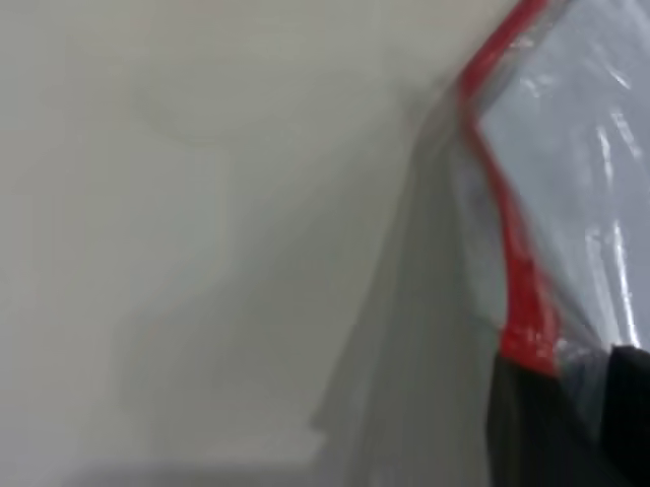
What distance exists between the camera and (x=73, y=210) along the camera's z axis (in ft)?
0.705

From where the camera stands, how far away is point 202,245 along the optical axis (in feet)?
0.724

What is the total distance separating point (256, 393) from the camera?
20.5 cm

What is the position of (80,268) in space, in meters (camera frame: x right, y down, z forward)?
(-0.083, 0.006, 0.208)

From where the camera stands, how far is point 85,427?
19.0 cm

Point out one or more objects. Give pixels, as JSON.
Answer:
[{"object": "red zipper", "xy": [518, 264]}]

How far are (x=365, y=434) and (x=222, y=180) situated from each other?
0.344 ft

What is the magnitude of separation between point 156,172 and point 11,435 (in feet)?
0.322

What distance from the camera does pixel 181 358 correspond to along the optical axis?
0.669ft

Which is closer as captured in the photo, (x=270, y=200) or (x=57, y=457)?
(x=57, y=457)

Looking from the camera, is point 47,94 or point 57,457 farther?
point 47,94

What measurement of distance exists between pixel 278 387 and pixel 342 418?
0.078ft

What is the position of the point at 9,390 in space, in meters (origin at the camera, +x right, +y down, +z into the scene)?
(-0.097, 0.042, 0.189)

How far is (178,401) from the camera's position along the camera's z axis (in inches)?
7.83

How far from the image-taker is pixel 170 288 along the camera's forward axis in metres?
0.212

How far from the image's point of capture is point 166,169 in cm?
22.9

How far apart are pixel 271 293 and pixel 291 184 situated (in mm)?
45
